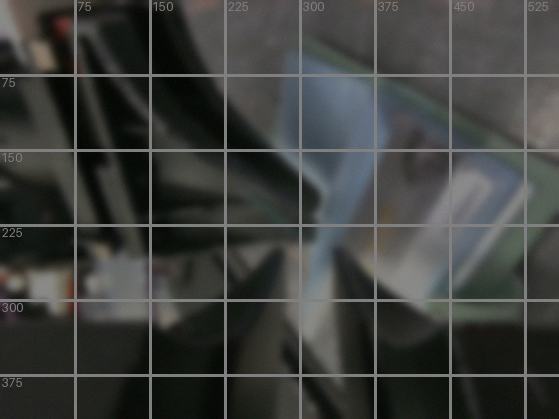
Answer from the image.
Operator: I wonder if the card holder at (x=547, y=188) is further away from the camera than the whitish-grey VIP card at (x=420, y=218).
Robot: no
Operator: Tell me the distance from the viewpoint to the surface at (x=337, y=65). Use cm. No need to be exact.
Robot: approximately 20 cm
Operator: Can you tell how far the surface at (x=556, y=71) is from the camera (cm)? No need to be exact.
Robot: approximately 12 cm
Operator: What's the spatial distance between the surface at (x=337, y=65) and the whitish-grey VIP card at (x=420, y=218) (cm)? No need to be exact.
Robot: approximately 9 cm
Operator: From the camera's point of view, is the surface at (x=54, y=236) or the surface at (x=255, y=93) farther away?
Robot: the surface at (x=54, y=236)
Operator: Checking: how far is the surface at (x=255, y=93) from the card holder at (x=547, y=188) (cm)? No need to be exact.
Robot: approximately 20 cm
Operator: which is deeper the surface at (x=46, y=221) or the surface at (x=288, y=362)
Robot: the surface at (x=46, y=221)
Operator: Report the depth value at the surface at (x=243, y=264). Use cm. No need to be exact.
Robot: approximately 32 cm
